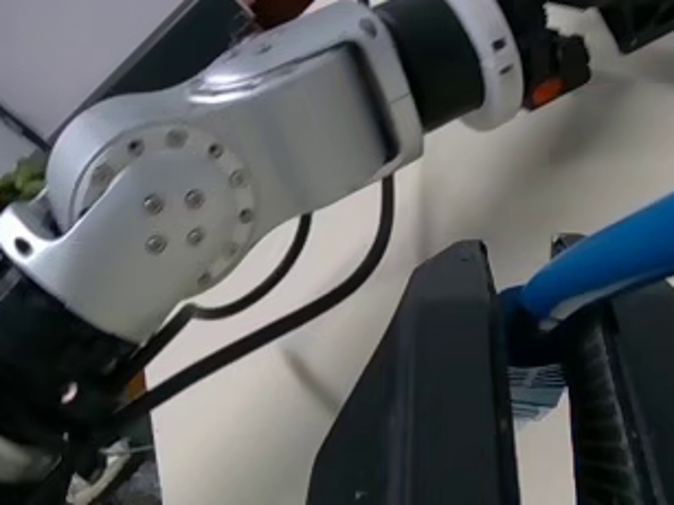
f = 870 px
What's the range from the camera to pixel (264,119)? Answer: 277 millimeters.
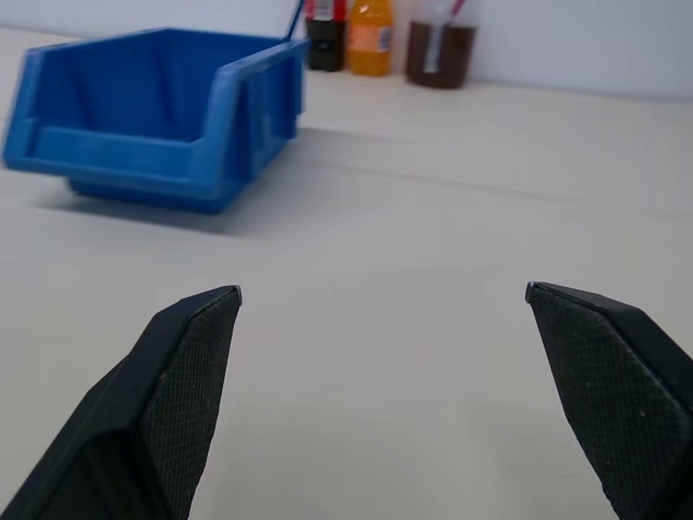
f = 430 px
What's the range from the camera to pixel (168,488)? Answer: 64 millimeters.
